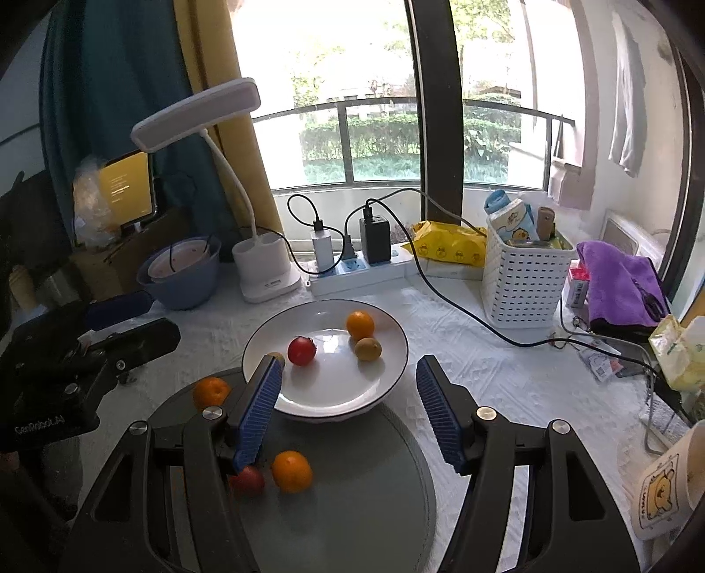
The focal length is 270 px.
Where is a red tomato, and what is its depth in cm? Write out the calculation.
Location: (302, 351)
Opposite edges: (288, 348), (315, 355)
Size in pixels = √((315 − 288)² + (355 − 348)²) = 28 px
Actual size ≈ 3.0 cm
Distance from the camera = focal length × actual size / size in pixels = 270 × 3.0 / 28 = 28.9 cm
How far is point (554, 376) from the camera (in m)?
0.226
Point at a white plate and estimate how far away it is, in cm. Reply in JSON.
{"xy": [388, 366], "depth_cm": 27.2}
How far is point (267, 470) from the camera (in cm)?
19.3
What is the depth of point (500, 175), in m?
1.742
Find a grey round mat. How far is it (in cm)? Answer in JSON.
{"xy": [375, 494], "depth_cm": 17.1}
